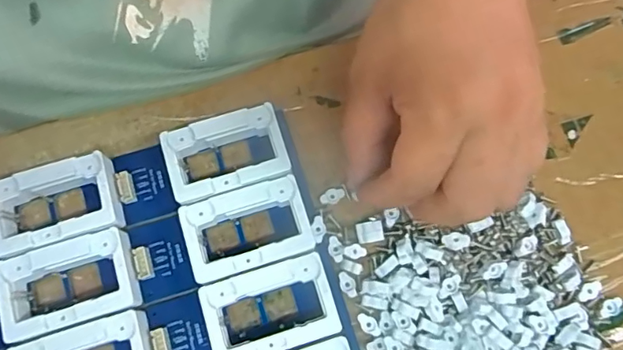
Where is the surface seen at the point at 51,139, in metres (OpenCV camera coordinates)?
(-0.144, -0.019, 0.280)

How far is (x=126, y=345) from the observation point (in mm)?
237

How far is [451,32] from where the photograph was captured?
201 mm

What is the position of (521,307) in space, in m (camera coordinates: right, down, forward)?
(0.102, 0.065, 0.245)

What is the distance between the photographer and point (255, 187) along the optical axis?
257mm

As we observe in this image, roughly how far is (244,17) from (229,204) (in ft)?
0.327

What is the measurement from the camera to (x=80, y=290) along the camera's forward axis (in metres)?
0.259

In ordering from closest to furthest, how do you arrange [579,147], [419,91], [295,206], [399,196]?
[419,91], [399,196], [295,206], [579,147]

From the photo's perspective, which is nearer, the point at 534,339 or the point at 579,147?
the point at 534,339

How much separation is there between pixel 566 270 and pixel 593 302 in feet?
0.067

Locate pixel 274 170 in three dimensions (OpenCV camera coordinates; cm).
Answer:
(-1.9, -0.2, 25.8)

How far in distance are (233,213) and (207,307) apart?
4.7cm

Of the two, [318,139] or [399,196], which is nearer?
[399,196]

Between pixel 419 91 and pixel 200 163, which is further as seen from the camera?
pixel 200 163

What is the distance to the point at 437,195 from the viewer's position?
0.225m

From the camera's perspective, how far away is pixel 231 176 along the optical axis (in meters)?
0.257

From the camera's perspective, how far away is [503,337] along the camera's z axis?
0.240m

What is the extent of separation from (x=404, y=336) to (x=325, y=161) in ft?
0.325

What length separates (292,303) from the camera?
256 mm

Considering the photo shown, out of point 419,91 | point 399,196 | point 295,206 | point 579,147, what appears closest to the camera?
point 419,91

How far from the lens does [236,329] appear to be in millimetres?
252

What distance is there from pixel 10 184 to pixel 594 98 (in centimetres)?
32.0

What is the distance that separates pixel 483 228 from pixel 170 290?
16.2cm
